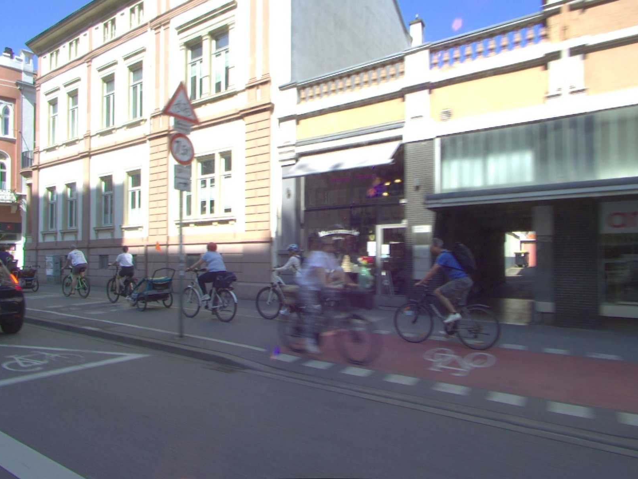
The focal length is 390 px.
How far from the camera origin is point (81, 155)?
18.3 meters

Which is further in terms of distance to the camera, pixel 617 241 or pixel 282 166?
pixel 617 241

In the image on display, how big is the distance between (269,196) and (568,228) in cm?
804

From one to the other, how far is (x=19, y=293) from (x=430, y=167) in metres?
9.22

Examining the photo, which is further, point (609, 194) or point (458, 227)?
point (458, 227)

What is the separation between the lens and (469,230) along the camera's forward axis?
12607mm

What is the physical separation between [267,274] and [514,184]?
23.8ft

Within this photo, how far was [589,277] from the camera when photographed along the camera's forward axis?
7.74 meters

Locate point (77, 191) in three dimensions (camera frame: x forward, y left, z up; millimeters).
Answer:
(18647, 11416, 2187)

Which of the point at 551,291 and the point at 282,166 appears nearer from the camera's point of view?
the point at 551,291

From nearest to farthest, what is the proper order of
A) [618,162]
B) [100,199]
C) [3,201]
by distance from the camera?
[618,162], [100,199], [3,201]

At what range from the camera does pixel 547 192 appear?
290 inches

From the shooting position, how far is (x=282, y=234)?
12.0m

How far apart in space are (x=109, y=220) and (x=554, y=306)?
56.3 ft

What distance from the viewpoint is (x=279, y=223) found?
1221 cm

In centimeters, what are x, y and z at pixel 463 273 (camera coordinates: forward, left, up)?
(641, -237, -53)

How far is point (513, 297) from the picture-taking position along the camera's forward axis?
13.8 meters

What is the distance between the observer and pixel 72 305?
1114cm

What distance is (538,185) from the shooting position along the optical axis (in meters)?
8.20

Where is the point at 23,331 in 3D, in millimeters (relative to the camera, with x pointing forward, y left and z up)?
(8001, 6034, -1811)

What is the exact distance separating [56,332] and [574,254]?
34.8 ft

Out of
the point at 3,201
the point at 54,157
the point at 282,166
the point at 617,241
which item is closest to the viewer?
the point at 282,166

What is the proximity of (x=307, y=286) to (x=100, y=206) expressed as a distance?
1514 cm
